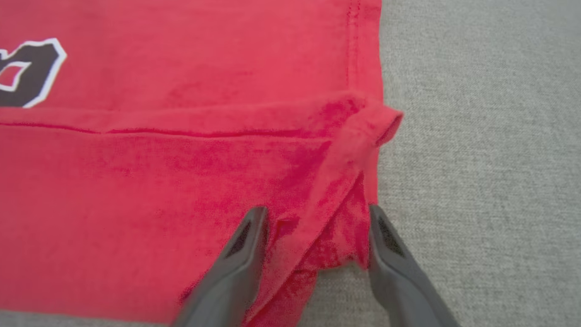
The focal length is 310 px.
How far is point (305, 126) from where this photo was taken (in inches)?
5.06

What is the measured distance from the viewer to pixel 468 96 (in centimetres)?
14.5

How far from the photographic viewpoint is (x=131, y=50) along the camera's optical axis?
171mm

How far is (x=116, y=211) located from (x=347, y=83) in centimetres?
11.1

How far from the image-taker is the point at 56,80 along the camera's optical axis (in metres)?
0.154

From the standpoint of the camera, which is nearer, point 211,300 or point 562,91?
point 211,300

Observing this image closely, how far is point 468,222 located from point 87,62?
0.183m

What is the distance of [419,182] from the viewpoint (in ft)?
0.380

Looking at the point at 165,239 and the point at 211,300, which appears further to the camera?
the point at 165,239

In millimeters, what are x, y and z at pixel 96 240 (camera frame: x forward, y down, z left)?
(111, 27, 67)

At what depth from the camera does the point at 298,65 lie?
16.3 centimetres

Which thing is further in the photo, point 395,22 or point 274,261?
point 395,22

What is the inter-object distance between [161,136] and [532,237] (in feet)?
0.480

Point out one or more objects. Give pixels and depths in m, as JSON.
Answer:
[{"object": "garment", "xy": [141, 177], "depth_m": 0.123}]

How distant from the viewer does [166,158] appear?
0.126 m

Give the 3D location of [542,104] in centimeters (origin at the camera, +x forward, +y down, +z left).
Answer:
(14.2, -3.0, -12.4)

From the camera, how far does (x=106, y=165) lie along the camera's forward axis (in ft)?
0.412

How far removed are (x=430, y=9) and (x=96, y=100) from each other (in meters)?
0.192
